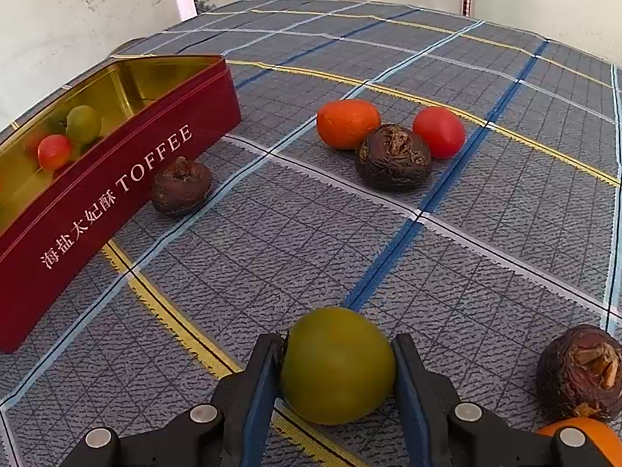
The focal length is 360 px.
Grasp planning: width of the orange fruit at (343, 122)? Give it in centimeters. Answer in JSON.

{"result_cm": 3.6}

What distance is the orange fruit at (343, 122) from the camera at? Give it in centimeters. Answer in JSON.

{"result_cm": 19.1}

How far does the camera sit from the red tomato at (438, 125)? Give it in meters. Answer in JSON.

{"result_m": 0.184}

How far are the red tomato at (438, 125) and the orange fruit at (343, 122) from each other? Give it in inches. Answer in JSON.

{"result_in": 2.1}

